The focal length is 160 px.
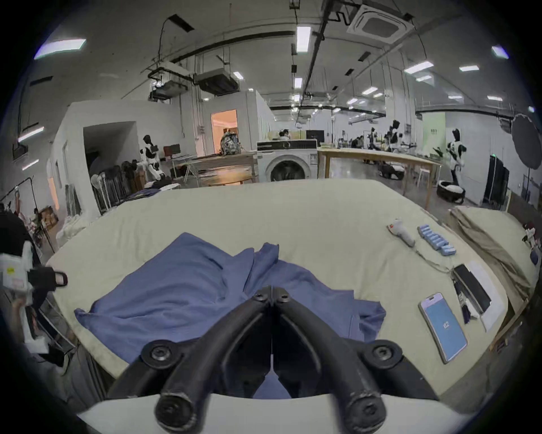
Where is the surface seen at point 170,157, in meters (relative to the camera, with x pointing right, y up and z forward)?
(-3.644, 2.152, 4.813)

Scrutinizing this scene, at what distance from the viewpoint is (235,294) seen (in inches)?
11.35

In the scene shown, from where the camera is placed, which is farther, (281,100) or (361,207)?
(281,100)

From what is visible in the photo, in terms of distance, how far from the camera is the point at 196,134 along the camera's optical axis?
5455 mm

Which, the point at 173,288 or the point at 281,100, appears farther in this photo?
the point at 281,100

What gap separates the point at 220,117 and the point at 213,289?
7.350 metres

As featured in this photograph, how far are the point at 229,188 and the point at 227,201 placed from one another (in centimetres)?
28.4

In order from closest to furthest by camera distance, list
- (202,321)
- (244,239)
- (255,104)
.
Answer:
1. (202,321)
2. (244,239)
3. (255,104)

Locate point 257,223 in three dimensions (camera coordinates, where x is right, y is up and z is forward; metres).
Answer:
(-0.048, -0.024, 0.565)

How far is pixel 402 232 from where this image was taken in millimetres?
389

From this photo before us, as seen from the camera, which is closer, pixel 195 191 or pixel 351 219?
pixel 351 219

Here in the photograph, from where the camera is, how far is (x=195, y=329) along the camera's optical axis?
0.221m

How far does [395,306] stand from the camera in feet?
0.708

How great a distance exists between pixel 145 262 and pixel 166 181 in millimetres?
3912

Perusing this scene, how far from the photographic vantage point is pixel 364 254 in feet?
1.191

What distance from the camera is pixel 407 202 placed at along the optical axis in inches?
24.91

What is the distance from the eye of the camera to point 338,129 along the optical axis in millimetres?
6782

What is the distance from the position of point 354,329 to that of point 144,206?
3.948ft

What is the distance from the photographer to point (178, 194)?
1034 millimetres

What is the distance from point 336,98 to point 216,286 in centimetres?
945.6

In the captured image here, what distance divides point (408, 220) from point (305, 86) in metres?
8.243

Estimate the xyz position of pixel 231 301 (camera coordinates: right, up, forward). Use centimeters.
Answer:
(-7.7, -16.1, 27.6)

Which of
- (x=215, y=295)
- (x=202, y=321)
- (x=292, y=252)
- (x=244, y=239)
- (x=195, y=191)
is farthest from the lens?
(x=195, y=191)
